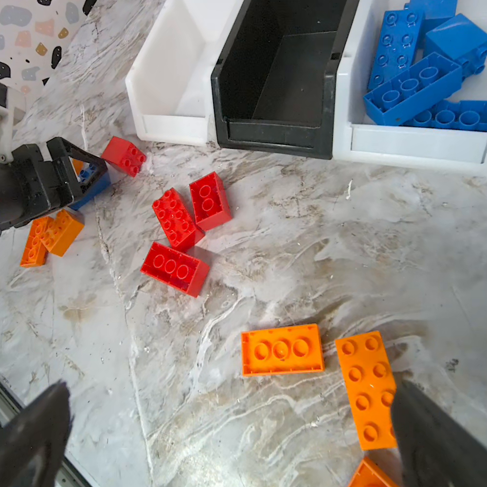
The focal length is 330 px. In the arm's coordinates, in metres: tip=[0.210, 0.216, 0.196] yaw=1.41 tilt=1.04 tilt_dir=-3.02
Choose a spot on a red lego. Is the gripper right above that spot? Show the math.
Red lego: pixel (207, 191)
Spot straight below the gripper: (334, 404)
Offset right in the image ≈ -0.097 m
Offset up in the image ≈ 0.186 m
Image right, in the arm's axes = (cos(yaw), sin(yaw)) = (cos(1.41), sin(1.41)) = (0.160, 0.987)
Image up, in the arm's axes = (-sin(yaw), cos(yaw)) = (-0.987, 0.160)
Move = offset right · image right + offset up · image up = -0.097 · (0.160, 0.987) + 0.186 · (-0.987, 0.160) = (-0.199, -0.066) m
Target = tip + move = (0.210, 0.216) + (-0.199, -0.066) = (0.011, 0.150) m
Distance to move = √((-0.199)² + (-0.066)²) = 0.210 m
Lined up (within 0.02 m)? 0.210 ≥ 0.02, so no
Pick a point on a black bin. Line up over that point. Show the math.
Black bin: pixel (275, 67)
Spot straight below the gripper: (334, 404)
Offset right in the image ≈ -0.012 m
Offset up in the image ≈ 0.331 m
Image right, in the arm's axes = (cos(yaw), sin(yaw)) = (cos(1.41), sin(1.41)) = (0.160, 0.987)
Image up, in the arm's axes = (-sin(yaw), cos(yaw)) = (-0.987, 0.160)
Move = offset right · image right + offset up · image up = -0.012 · (0.160, 0.987) + 0.331 · (-0.987, 0.160) = (-0.329, 0.041) m
Target = tip + move = (0.210, 0.216) + (-0.329, 0.041) = (-0.119, 0.257) m
Distance to move = √((-0.329)² + 0.041²) = 0.332 m
Lined up already (within 0.02 m)? 0.332 ≥ 0.02, so no
